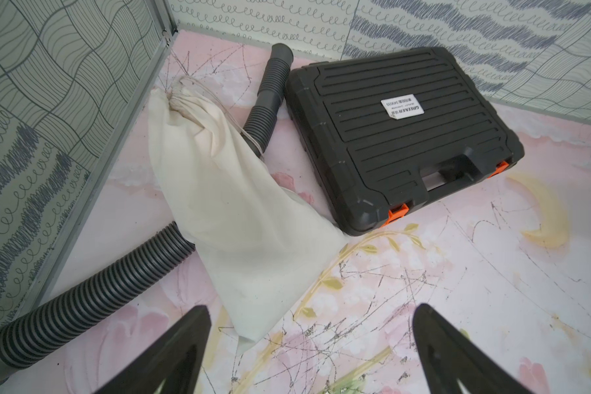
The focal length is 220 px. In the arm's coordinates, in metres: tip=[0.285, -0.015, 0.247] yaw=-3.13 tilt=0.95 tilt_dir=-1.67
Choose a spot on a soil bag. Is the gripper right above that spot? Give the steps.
Soil bag: pixel (218, 191)
Going straight down, the gripper lands at: (286, 313)
Gap right in the picture ≈ -0.082 m
Gap up in the picture ≈ 0.109 m
Picture right, in the arm's axes = (cos(yaw), sin(yaw)) = (cos(-3.13), sin(-3.13)) = (-1.000, -0.012)
Picture up, in the arm's axes = (-sin(yaw), cos(yaw)) = (0.012, -1.000)
Move = gap right * picture right + gap up * picture up = -0.082 * (-1.000, -0.012) + 0.109 * (0.012, -1.000) = (0.083, -0.108) m
Target = tip + move = (0.285, -0.015) + (0.083, -0.108) = (0.368, -0.123) m
Distance to move = sqrt(0.083^2 + (-0.108)^2) = 0.136 m
Lined up (within 0.02 m)? 0.136 >= 0.02, so no
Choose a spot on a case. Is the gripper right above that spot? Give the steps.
Case: pixel (392, 136)
Going straight down, the gripper lands at: (286, 313)
Gap right in the picture ≈ 0.151 m
Gap up in the picture ≈ 0.231 m
Picture right, in the arm's axes = (cos(yaw), sin(yaw)) = (cos(-3.13), sin(-3.13)) = (-1.000, -0.012)
Picture up, in the arm's axes = (-sin(yaw), cos(yaw)) = (0.012, -1.000)
Move = gap right * picture right + gap up * picture up = 0.151 * (-1.000, -0.012) + 0.231 * (0.012, -1.000) = (-0.148, -0.233) m
Target = tip + move = (0.285, -0.015) + (-0.148, -0.233) = (0.137, -0.248) m
Distance to move = sqrt((-0.148)^2 + (-0.233)^2) = 0.276 m
Lined up (within 0.02 m)? 0.276 >= 0.02, so no
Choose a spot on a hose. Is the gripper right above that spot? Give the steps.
Hose: pixel (102, 286)
Going straight down, the gripper lands at: (286, 313)
Gap right in the picture ≈ -0.202 m
Gap up in the picture ≈ 0.025 m
Picture right, in the arm's axes = (cos(yaw), sin(yaw)) = (cos(-3.13), sin(-3.13)) = (-1.000, -0.012)
Picture up, in the arm's axes = (-sin(yaw), cos(yaw)) = (0.012, -1.000)
Move = gap right * picture right + gap up * picture up = -0.202 * (-1.000, -0.012) + 0.025 * (0.012, -1.000) = (0.202, -0.023) m
Target = tip + move = (0.285, -0.015) + (0.202, -0.023) = (0.487, -0.038) m
Distance to move = sqrt(0.202^2 + (-0.023)^2) = 0.203 m
Lined up (within 0.02 m)? 0.203 >= 0.02, so no
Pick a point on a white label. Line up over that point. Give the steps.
White label: pixel (403, 107)
Going straight down, the gripper lands at: (286, 313)
Gap right in the picture ≈ 0.179 m
Gap up in the picture ≈ 0.291 m
Picture right, in the arm's axes = (cos(yaw), sin(yaw)) = (cos(-3.13), sin(-3.13)) = (-1.000, -0.012)
Picture up, in the arm's axes = (-sin(yaw), cos(yaw)) = (0.012, -1.000)
Move = gap right * picture right + gap up * picture up = 0.179 * (-1.000, -0.012) + 0.291 * (0.012, -1.000) = (-0.176, -0.293) m
Target = tip + move = (0.285, -0.015) + (-0.176, -0.293) = (0.109, -0.308) m
Distance to move = sqrt((-0.176)^2 + (-0.293)^2) = 0.342 m
Lined up to begin with (within 0.02 m)? 0.342 >= 0.02, so no
